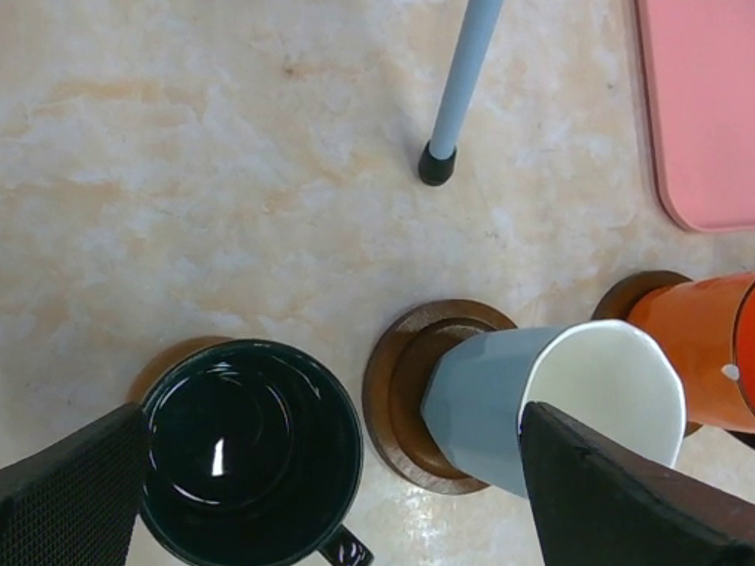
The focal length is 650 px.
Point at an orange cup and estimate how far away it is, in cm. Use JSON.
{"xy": [720, 328], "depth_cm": 32.4}
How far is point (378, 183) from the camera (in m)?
0.359
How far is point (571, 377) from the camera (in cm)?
28.6
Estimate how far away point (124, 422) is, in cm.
13.2
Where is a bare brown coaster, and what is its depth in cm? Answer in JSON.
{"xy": [447, 320], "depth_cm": 35.9}
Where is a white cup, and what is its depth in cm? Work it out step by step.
Location: (593, 367)
Edge pixels: (429, 430), (677, 379)
Apparent size = √((677 - 429)² + (430 - 379)²) = 253 px
True size ≈ 11.4 cm
Depth = focal length · true size / apparent size = 650 · 11.4 / 253 = 29.3 cm
